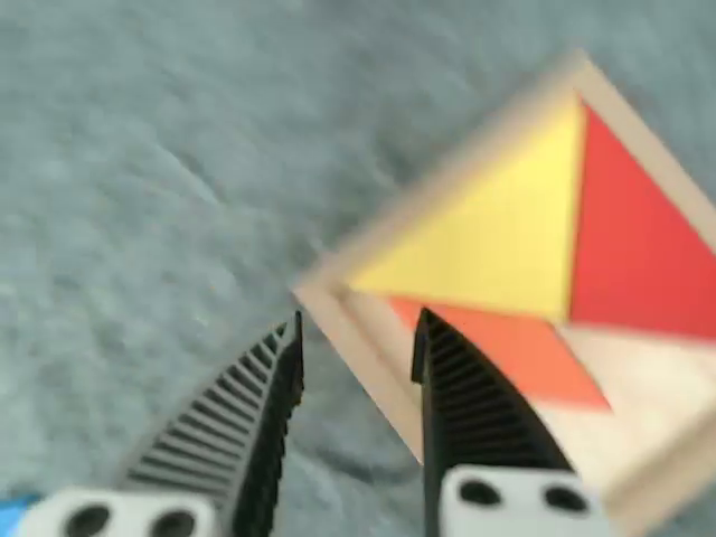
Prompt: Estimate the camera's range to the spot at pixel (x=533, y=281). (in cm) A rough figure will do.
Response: 15 cm

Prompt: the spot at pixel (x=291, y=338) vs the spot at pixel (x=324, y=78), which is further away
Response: The spot at pixel (x=324, y=78)

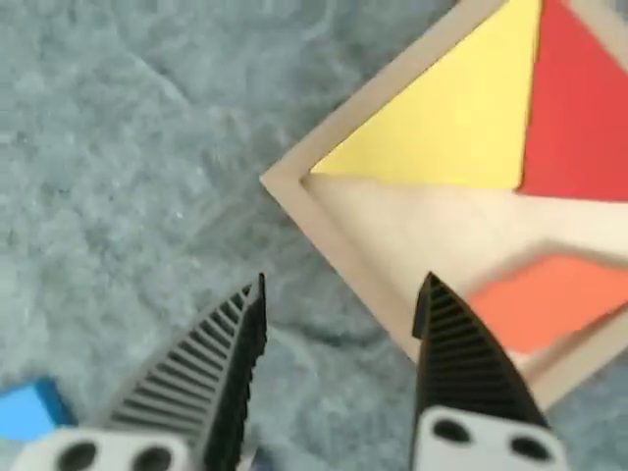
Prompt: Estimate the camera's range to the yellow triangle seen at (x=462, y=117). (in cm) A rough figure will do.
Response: 14 cm

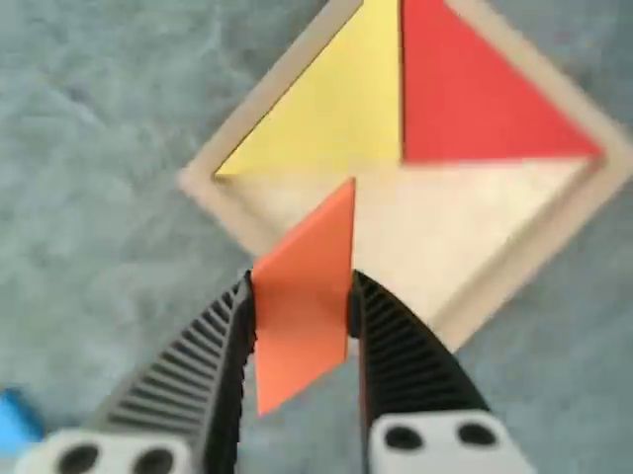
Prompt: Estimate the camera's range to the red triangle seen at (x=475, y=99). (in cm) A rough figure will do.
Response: 15 cm

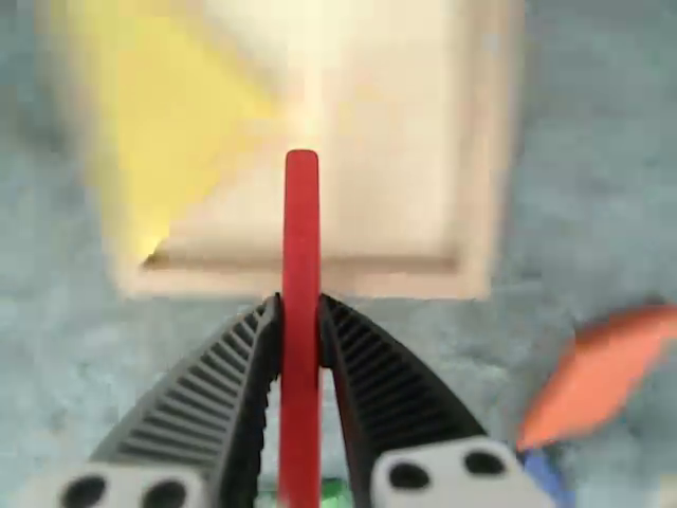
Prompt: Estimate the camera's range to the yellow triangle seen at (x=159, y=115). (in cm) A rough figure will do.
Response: 13 cm

